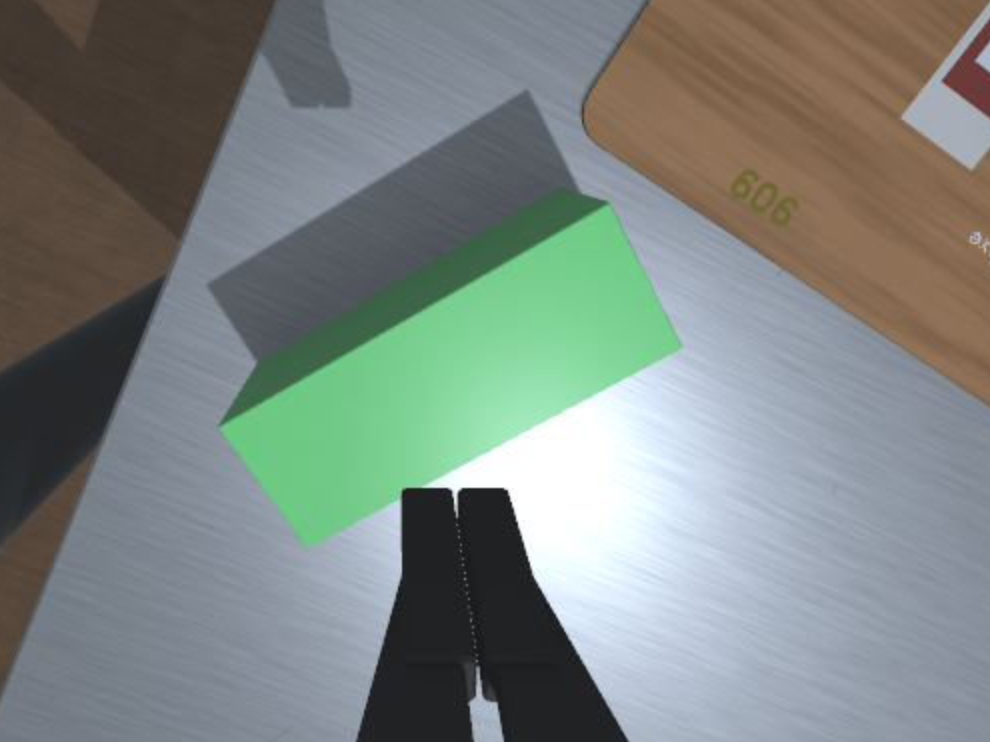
Say whether the spot at (271, 685) is less than 0.56 m from the pincer tips. True or false?

true

Where does the spot at (233, 555) sit laterally compared with the fingertips in meters?

left: 0.081 m

Need to know: does aligning with the spot at (373, 113) require a leftward move of the jaws? True or false?

true

Determine how far the end effector tips are from the block. In meters, please.

approximately 0.075 m

What is the projected distance from the fingertips to the spot at (373, 113) along the approach direction in meters?

approximately 0.133 m

How much approach distance remains between the fingertips and the spot at (233, 555) in meters?

approximately 0.129 m

